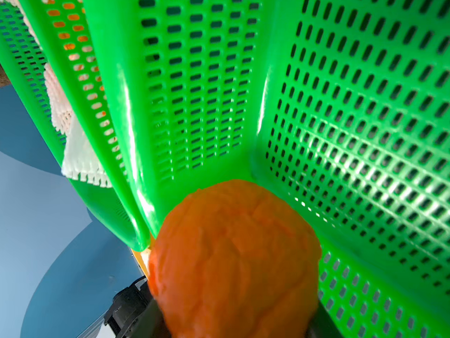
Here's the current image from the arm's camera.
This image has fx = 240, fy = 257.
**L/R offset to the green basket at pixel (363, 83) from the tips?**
69mm right

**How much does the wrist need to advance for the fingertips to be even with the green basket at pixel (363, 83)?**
64mm

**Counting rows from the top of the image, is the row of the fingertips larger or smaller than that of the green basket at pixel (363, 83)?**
larger

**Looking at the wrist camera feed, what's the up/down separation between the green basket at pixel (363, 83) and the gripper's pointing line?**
64mm up

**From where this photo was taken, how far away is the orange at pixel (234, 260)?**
72mm

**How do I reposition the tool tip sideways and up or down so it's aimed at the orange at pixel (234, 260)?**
1mm right; 29mm up

